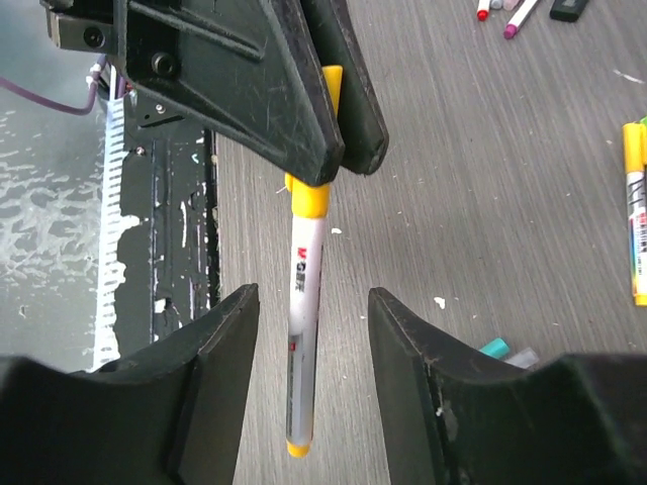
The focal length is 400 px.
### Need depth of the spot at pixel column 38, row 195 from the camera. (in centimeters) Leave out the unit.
46.3

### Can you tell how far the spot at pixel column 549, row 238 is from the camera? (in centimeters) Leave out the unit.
30.5

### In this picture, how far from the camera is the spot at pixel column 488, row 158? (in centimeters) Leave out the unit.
33.5

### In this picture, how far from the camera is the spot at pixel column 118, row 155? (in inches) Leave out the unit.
17.6

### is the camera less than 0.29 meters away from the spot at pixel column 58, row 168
No.

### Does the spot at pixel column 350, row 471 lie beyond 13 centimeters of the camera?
Yes.

